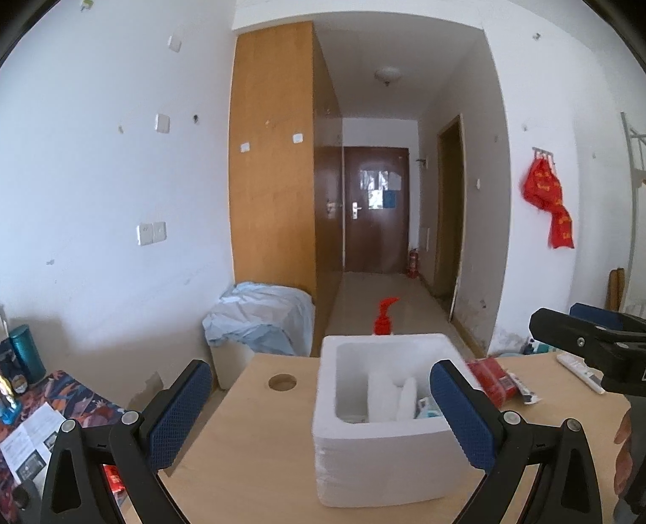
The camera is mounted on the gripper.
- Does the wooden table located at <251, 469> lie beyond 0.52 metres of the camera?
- nope
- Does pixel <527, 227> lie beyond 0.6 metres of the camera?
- yep
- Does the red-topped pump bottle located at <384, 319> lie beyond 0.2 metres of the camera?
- yep
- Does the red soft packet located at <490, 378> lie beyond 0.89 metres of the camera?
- nope
